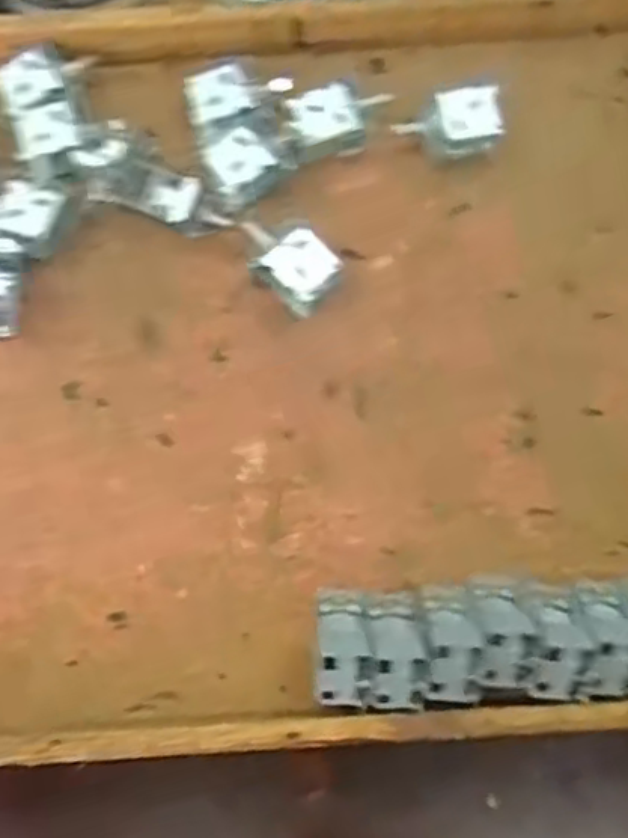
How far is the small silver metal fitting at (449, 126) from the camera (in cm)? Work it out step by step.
Endpoints: (392, 130), (502, 108)
Physical span ≈ 6.2 cm
Span in the image = √((502 − 392)² + (130 − 108)²) = 112 px
Focal length ≈ 920 px
Depth = focal length × physical span / span in the image = 920 × 6.2 / 112 = 50.9 cm
